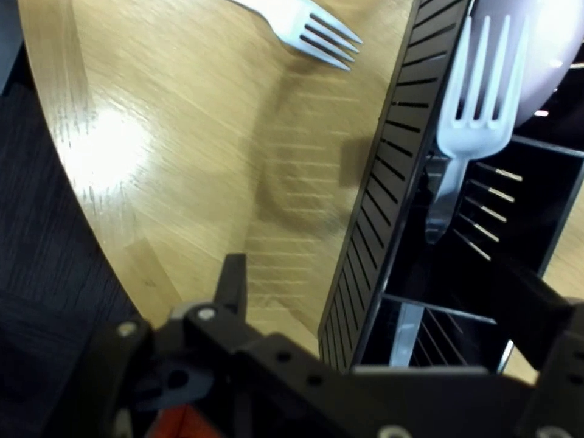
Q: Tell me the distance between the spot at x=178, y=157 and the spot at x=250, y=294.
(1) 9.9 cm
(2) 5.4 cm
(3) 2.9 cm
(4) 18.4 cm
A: 1
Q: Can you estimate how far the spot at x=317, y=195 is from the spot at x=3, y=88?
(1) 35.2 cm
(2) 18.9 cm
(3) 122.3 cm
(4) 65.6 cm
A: 4
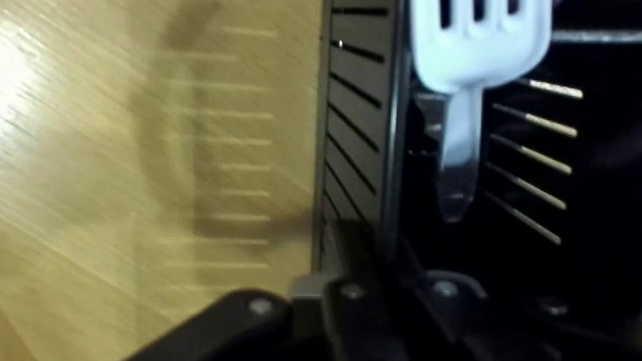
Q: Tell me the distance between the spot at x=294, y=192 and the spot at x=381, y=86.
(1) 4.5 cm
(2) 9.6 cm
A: 2
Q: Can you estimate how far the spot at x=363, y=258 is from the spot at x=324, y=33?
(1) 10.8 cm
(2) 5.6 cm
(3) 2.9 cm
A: 1
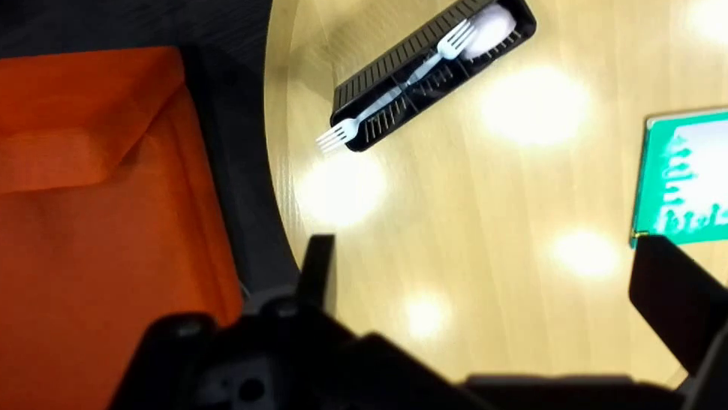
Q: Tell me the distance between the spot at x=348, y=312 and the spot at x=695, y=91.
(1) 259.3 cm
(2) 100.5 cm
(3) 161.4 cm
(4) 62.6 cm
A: 4
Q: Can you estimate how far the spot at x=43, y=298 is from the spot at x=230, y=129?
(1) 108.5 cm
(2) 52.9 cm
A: 2
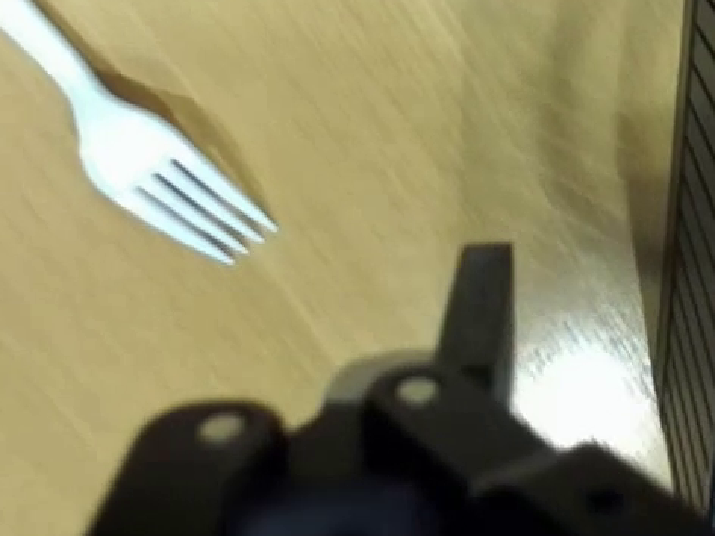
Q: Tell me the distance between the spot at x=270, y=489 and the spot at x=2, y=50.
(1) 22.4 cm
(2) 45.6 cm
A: 1
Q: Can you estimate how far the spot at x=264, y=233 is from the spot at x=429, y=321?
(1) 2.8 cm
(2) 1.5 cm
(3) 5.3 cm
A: 3
